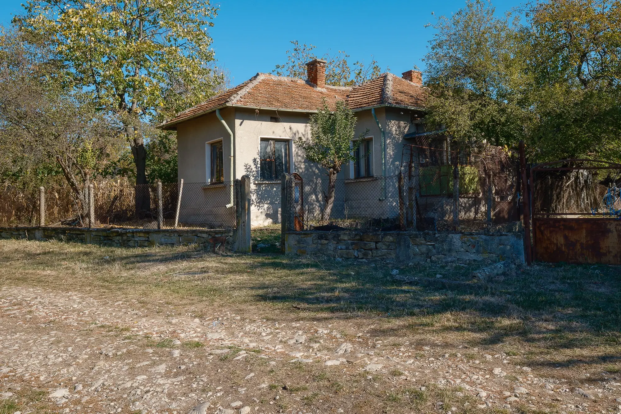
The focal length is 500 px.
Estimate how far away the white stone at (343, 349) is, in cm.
432.8
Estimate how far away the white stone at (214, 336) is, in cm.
484.0
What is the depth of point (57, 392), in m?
3.480
